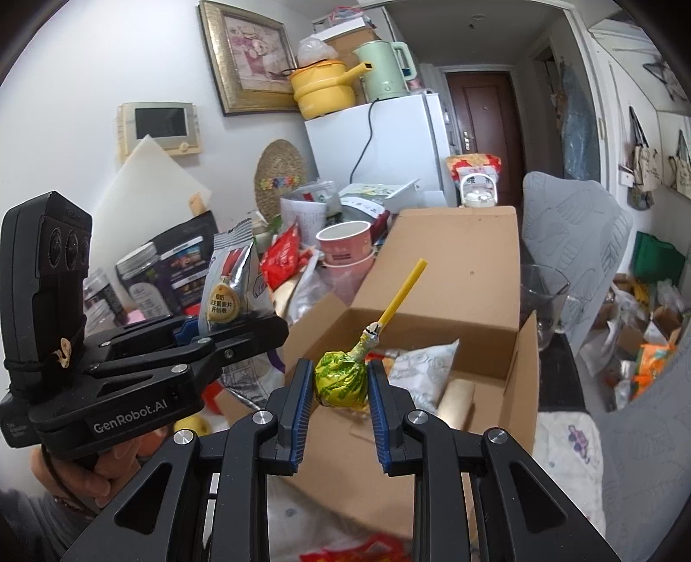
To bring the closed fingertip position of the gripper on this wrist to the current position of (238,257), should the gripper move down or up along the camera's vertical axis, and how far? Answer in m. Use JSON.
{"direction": "up", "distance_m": 0.054}

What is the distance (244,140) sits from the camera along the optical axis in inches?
27.48

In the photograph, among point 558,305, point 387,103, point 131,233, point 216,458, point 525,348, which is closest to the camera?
point 216,458

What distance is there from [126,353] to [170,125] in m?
0.612

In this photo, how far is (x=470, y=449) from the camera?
2.49 inches

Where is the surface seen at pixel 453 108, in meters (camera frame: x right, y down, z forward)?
(1.485, -2.446, 2.621)

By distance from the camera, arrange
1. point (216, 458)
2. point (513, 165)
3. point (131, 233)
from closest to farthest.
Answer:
point (216, 458), point (131, 233), point (513, 165)

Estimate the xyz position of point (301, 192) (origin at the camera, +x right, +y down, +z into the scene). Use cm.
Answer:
(-9.0, -24.0, 58.5)

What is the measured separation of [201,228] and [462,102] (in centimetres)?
369.8

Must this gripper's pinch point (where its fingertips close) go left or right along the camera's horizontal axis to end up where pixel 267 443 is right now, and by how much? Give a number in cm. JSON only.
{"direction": "left", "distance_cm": 2.3}

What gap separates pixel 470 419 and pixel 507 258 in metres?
0.220

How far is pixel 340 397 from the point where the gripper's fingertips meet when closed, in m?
0.027

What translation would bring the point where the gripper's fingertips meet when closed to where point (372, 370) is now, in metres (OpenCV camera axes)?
(0.012, -0.005, -0.021)

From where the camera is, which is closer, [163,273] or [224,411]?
[224,411]

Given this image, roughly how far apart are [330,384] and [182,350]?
0.066 meters

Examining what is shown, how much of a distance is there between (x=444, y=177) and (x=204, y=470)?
3.158 feet

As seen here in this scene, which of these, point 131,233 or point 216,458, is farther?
point 131,233

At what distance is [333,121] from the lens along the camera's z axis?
811mm

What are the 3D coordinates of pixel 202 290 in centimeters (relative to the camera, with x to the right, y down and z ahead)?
(-22.9, -0.8, 40.0)

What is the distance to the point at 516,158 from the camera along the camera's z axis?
263.1 centimetres

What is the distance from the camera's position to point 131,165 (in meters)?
0.376

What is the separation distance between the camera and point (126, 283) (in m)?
0.249

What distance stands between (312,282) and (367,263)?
92 mm

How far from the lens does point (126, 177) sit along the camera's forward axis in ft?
1.223

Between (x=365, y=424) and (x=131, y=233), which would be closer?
(x=365, y=424)

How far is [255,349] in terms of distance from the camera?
0.125m

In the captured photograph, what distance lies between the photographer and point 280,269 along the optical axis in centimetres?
51.5
